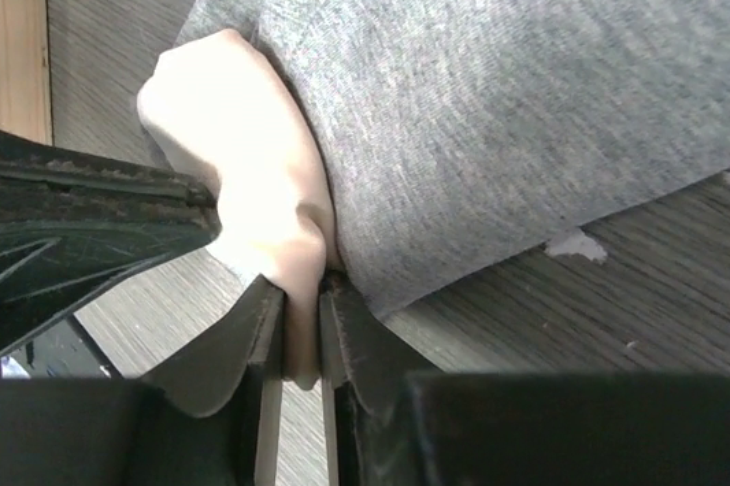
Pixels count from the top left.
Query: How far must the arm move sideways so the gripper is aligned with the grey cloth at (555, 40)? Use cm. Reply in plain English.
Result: It's 4.2 cm to the right.
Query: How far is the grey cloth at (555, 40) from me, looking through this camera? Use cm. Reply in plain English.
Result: Roughly 9.5 cm.
